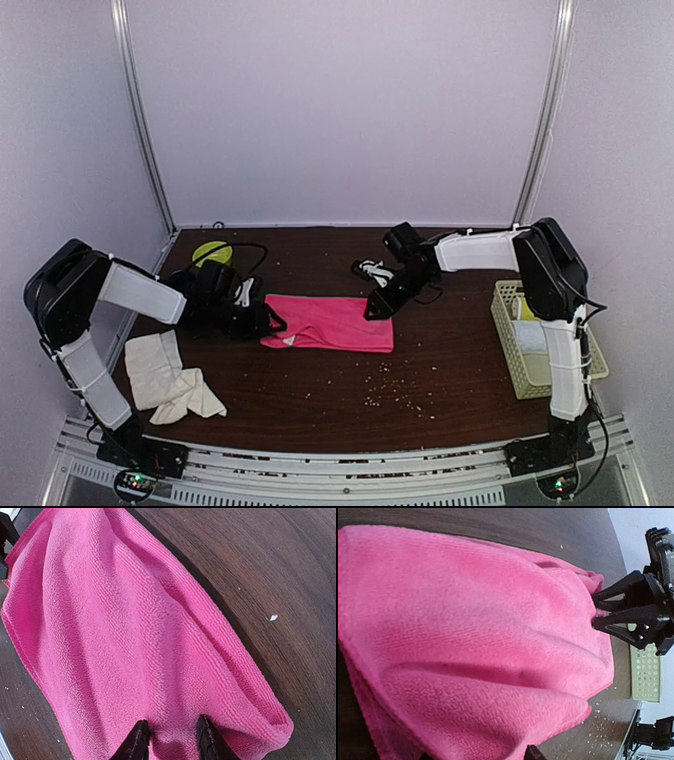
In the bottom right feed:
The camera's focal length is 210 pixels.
Input: Tell me how the hand must move, in its own frame, to be at the pink towel @ <463, 647>. I need it in centimetres. Number only. Count right and up and forward as positive.
Output: -1.0, 4.4, 2.9
